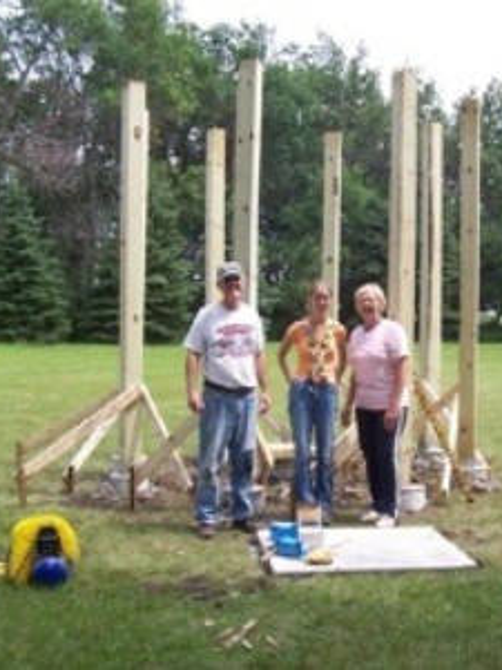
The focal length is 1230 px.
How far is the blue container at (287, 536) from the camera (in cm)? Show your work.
Edge pixels: (270, 534), (299, 534)
Actual span: about 16.1 cm
Span in pixels = 299 - 270 = 29 px
Depth = focal length * actual span / span in pixels = 1230 * 16.1 / 29 = 682.9 cm
